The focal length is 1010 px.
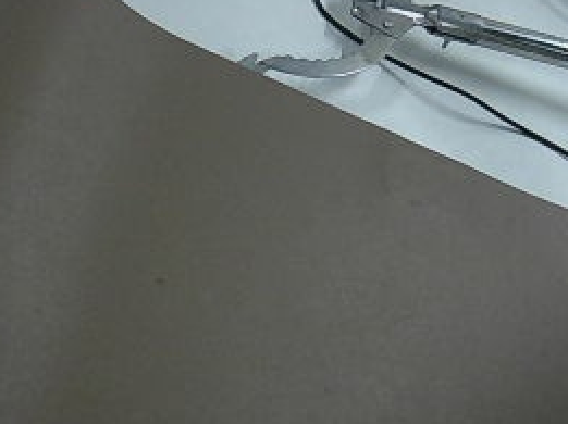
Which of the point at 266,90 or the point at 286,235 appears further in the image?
the point at 266,90

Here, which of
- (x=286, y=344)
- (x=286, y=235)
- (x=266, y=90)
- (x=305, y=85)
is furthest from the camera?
(x=305, y=85)

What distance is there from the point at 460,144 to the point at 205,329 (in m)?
0.313

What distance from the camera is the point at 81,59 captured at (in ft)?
1.280

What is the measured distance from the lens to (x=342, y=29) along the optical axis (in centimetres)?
62.9

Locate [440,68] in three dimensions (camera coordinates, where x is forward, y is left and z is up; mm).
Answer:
(651, -101, 92)

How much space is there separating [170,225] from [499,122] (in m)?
0.338

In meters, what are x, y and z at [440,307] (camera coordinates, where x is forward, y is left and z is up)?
(0.401, -0.062, -0.038)

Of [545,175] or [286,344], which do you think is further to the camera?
[545,175]

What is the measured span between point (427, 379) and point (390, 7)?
0.310 meters

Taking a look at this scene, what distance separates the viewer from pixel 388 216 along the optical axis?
1.360 ft

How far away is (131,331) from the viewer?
0.338 m

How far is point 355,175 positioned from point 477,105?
0.827 ft

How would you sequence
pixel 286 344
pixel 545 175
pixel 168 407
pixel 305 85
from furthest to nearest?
1. pixel 545 175
2. pixel 305 85
3. pixel 286 344
4. pixel 168 407

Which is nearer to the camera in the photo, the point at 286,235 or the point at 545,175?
the point at 286,235

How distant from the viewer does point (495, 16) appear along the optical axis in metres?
0.707

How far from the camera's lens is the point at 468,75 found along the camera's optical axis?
0.660 m

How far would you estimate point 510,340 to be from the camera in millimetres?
407

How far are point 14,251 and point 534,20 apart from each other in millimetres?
496

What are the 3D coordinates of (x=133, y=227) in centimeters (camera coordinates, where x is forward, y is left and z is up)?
(36.0, 5.3, -0.5)

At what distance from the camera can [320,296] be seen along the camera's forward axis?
37.9 centimetres

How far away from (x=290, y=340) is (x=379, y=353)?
3.6cm

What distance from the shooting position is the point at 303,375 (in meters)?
0.358
